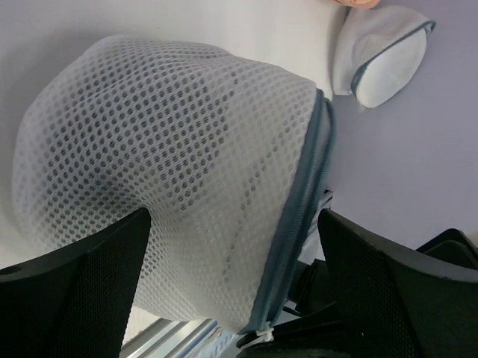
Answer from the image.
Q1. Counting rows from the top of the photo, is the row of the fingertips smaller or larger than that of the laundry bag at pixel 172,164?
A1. larger

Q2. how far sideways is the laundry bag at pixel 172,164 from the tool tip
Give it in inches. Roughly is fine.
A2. left by 1 in

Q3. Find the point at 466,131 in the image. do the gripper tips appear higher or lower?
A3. lower

